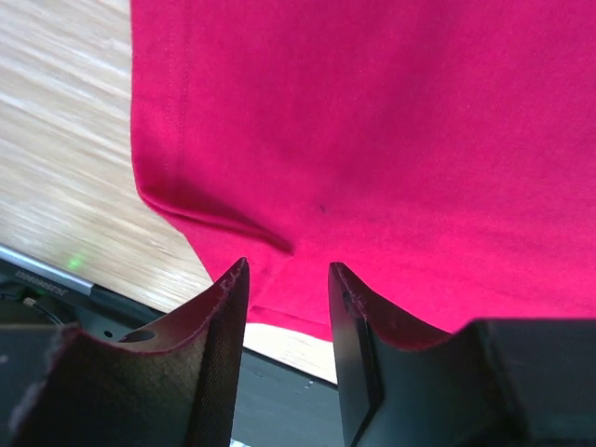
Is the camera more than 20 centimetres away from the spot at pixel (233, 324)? No
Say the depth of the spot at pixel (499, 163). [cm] 14.6
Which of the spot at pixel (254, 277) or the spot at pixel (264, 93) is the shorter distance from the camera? spot at pixel (264, 93)
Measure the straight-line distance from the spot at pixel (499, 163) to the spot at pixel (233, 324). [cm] 12.0
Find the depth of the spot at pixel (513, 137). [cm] 14.0
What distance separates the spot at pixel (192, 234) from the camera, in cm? 19.1
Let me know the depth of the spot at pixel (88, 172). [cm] 18.8
